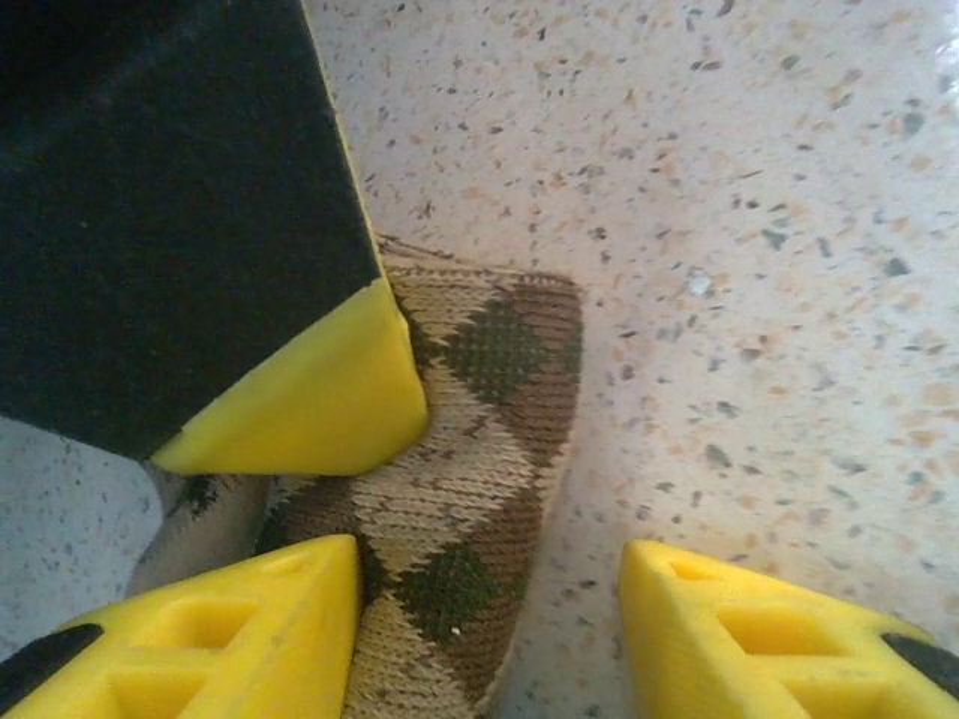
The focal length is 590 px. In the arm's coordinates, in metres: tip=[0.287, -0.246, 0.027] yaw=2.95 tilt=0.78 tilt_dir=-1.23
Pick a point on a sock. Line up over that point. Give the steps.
Sock: at (465, 493)
Going straight down, the gripper lands at: (487, 572)
Offset right in the image ~ -0.003 m
Offset up in the image ~ 0.013 m
Image right, in the arm's axes = (cos(yaw), sin(yaw)) = (cos(2.95), sin(2.95)) = (-0.982, 0.190)
Image up, in the arm's axes = (-sin(yaw), cos(yaw)) = (-0.190, -0.982)
Move = offset right * image right + offset up * image up = -0.003 * (-0.982, 0.190) + 0.013 * (-0.190, -0.982) = (0.000, -0.013) m
Target = tip + move = (0.287, -0.246) + (0.000, -0.013) = (0.287, -0.259) m
Distance to move = sqrt(0.000**2 + (-0.013)**2) = 0.013 m
Lined up before the move (within 0.02 m)? 0.013 < 0.02, so yes
